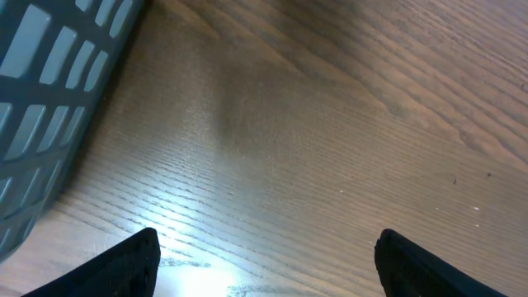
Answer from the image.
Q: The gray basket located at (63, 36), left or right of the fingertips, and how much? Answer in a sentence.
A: To line the gripper up with the gray basket, it needs to move 8.6 cm left.
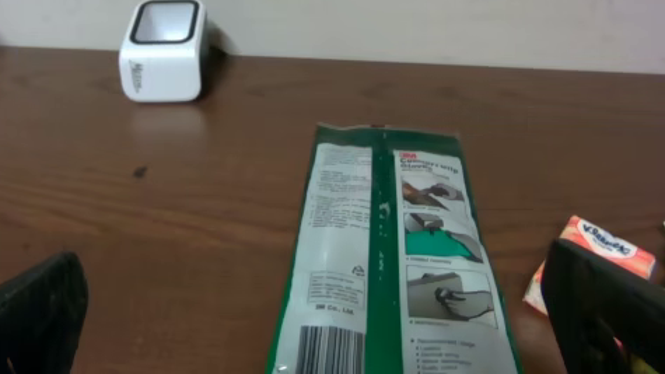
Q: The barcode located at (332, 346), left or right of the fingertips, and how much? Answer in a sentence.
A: To line the gripper up with the barcode located at (332, 346), it needs to move 1.4 cm right.
